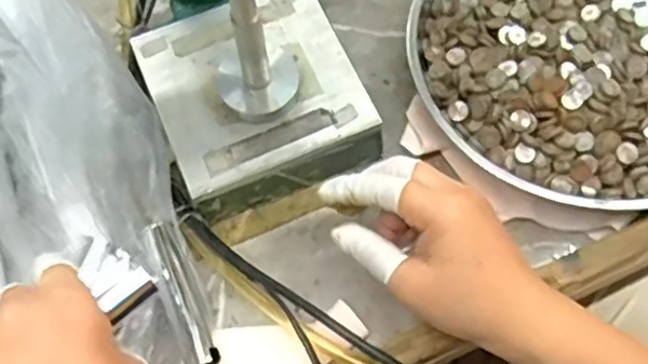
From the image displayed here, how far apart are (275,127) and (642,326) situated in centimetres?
32.0

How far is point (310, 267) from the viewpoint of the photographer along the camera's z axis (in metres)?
0.439

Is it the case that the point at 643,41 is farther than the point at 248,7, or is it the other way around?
the point at 643,41

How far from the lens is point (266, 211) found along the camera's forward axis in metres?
0.456

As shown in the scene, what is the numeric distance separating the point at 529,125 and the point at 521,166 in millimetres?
25

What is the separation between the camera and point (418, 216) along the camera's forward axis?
14.20 inches

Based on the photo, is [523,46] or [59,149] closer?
[59,149]

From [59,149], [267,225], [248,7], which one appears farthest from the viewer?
[267,225]

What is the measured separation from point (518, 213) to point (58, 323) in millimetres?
275

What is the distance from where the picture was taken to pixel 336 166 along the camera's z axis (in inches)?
18.17

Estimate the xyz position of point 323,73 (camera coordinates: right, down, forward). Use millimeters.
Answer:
(0, -67, 439)

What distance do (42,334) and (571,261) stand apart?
286 mm

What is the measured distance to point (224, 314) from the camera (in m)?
0.427

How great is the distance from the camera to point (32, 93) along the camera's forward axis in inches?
16.19

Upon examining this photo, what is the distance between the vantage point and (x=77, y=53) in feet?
1.449

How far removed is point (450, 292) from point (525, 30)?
0.661ft

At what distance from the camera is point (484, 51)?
0.457 meters

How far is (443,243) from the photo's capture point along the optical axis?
353mm

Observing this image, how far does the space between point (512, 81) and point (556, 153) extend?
53 mm

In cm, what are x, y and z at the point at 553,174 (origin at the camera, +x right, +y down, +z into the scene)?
(13.9, -0.5, 42.7)

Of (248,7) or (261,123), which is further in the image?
(261,123)

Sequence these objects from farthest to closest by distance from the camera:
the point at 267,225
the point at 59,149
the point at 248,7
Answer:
the point at 267,225, the point at 59,149, the point at 248,7

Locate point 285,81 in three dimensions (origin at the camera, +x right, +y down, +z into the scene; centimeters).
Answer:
(-2.3, -6.0, 42.6)
